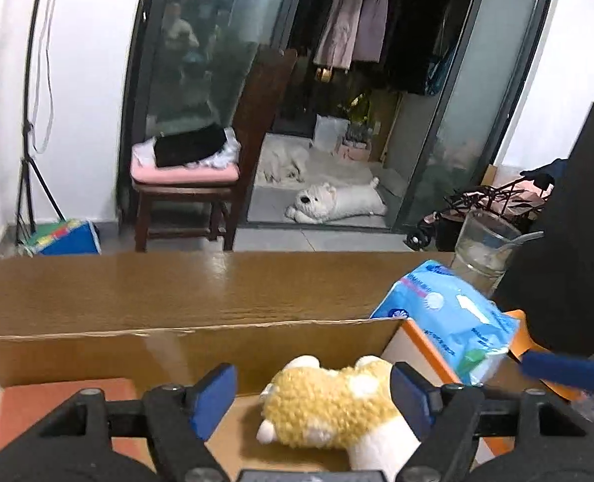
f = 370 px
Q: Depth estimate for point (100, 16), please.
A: 1.12 m.
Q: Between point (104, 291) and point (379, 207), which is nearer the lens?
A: Point (104, 291).
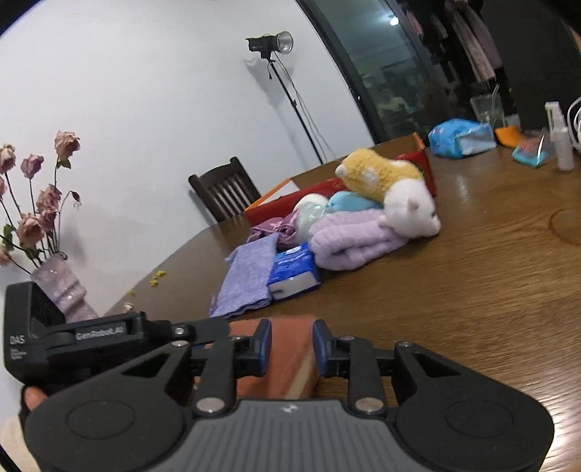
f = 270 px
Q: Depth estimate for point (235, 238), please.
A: 0.66 m.
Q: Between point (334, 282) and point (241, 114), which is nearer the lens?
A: Point (334, 282).
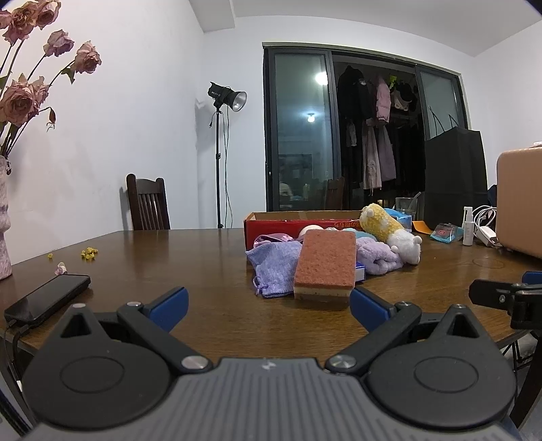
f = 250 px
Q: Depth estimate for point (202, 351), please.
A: 0.19 m.
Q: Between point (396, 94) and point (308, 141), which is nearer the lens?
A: Point (308, 141).
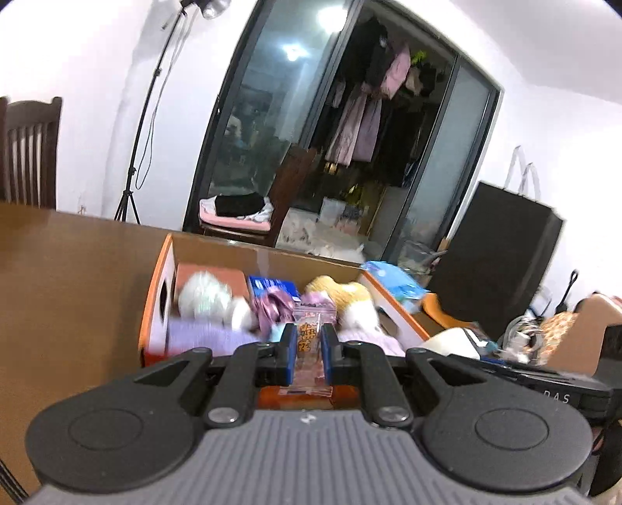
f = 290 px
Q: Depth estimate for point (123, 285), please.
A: 0.34 m.
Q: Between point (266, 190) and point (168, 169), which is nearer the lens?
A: Point (168, 169).
